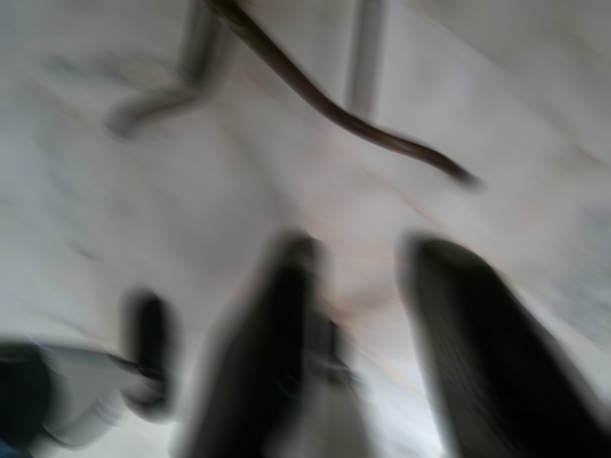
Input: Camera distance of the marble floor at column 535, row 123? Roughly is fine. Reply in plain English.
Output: About 663 millimetres from the camera.
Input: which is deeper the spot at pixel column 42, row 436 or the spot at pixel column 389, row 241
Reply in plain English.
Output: Probably the spot at pixel column 389, row 241.
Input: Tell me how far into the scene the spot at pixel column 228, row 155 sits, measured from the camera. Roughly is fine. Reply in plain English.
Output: That's 681 millimetres.
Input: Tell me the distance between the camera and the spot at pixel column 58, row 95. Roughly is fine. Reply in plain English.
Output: 728 millimetres.
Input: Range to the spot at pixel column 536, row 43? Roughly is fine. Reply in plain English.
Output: Roughly 686 millimetres.
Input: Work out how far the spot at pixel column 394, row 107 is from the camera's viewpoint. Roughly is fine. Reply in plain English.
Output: Looks like 678 millimetres.
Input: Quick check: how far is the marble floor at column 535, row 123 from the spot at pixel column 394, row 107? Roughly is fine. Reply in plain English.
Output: Roughly 245 millimetres.
